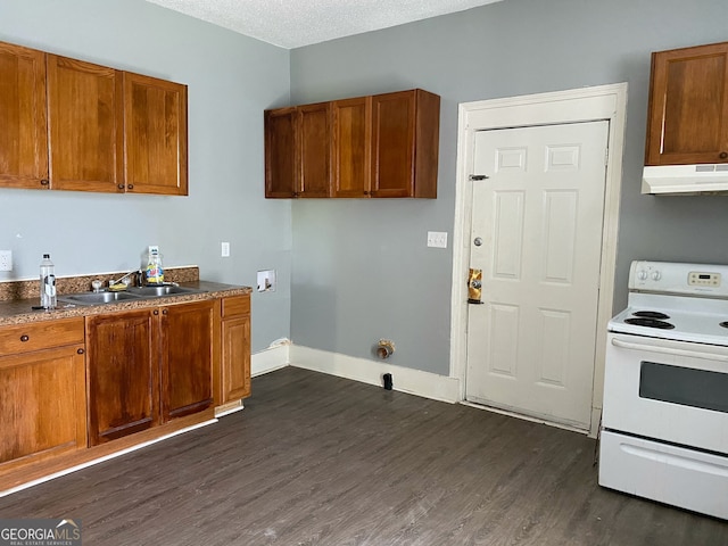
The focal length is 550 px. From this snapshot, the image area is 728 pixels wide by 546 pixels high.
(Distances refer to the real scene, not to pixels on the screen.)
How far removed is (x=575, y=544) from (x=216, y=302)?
7.83 feet

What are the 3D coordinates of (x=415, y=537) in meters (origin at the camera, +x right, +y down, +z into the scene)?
(0.22, 1.14, 2.37)

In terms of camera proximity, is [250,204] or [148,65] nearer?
[148,65]

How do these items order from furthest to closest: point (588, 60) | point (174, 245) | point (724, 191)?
point (174, 245)
point (588, 60)
point (724, 191)

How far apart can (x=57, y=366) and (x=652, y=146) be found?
319 centimetres

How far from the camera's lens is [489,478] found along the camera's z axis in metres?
2.89

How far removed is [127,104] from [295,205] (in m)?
1.86

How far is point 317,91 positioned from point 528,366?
2772 mm

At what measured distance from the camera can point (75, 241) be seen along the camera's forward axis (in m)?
3.39

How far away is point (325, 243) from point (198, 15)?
6.45 feet

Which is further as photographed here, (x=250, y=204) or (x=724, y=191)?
(x=250, y=204)

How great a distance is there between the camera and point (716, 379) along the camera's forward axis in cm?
245

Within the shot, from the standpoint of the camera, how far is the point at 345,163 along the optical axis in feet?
13.3

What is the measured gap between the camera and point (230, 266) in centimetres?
440

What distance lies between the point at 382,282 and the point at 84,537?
265 centimetres

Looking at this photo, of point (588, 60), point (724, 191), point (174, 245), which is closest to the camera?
point (724, 191)

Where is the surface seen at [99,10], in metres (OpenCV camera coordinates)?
(-1.65, -1.63, 3.41)

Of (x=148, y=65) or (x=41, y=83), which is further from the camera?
(x=148, y=65)

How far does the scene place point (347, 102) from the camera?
4000 mm

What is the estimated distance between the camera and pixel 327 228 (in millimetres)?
4668

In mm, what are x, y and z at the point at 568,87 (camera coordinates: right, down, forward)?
(1263, -1150, 3391)

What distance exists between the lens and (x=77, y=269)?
342 centimetres

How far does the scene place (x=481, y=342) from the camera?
3.92 m
